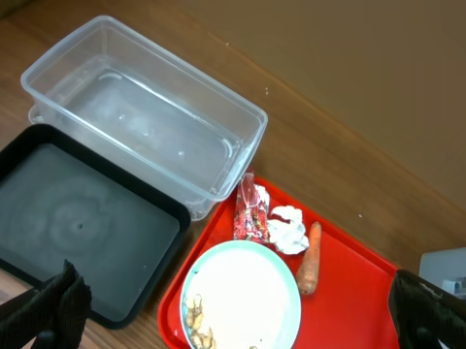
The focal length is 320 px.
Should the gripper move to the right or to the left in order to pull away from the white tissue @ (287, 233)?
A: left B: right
A
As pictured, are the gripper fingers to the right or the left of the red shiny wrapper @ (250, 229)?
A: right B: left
B
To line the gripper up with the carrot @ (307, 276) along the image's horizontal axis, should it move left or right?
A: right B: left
A
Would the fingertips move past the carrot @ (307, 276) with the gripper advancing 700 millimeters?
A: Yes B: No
A
